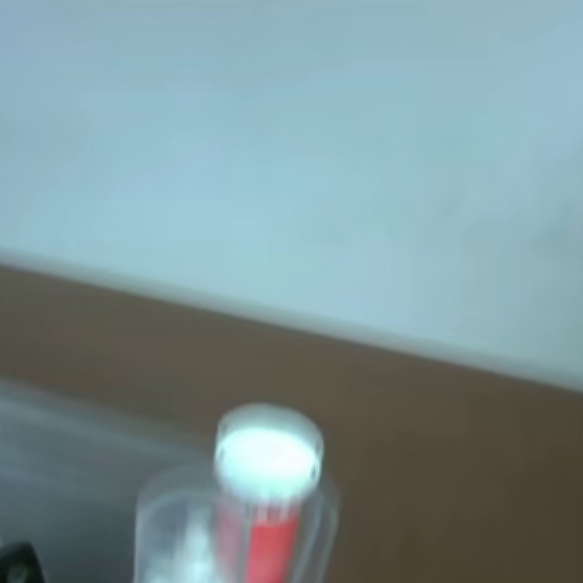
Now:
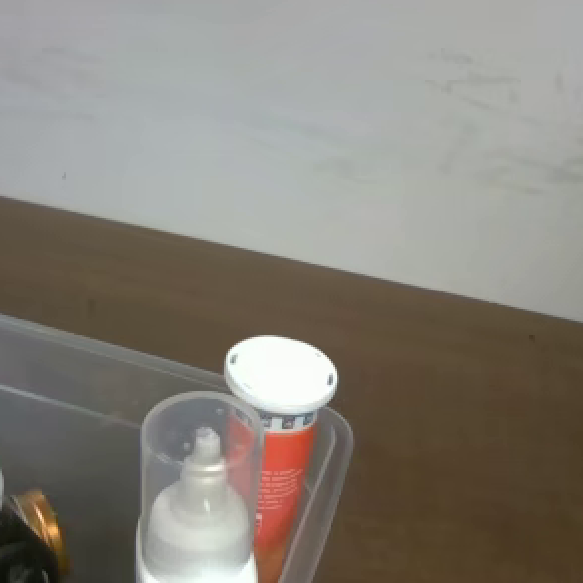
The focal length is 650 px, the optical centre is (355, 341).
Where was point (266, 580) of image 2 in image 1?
out of view
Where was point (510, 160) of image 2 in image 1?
[493, 231]
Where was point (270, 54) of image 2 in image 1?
[264, 132]
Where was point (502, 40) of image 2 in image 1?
[483, 121]
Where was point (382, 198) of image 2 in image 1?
[370, 266]
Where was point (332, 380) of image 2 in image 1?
[315, 470]
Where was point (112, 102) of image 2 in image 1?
[112, 175]
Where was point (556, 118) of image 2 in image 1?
[536, 193]
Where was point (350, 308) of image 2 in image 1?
[339, 373]
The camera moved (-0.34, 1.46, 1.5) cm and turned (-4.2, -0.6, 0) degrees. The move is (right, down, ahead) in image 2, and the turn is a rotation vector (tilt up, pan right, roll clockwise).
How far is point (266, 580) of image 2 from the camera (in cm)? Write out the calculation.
Match in image 1: out of view, so can't triangulate
Estimated depth ≈ 21.6 cm
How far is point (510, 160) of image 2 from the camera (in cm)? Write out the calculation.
Match in image 1: (493, 231)
Lens distortion: small
Without the rotation = (493, 231) rotated by (4.2, 0.6, 0) degrees = (502, 181)
Parallax in y = 181 - 160 = 21 px
Pixels from centre = 181 - 341 = -160 px
Depth = (focal length · move down - pixels from centre · move ahead) / parallax = (650 · 1.46 - (-160) · 1.5) / 21 = (949 - (-240)) / 21 = 1189 / 21 = 56.6 cm
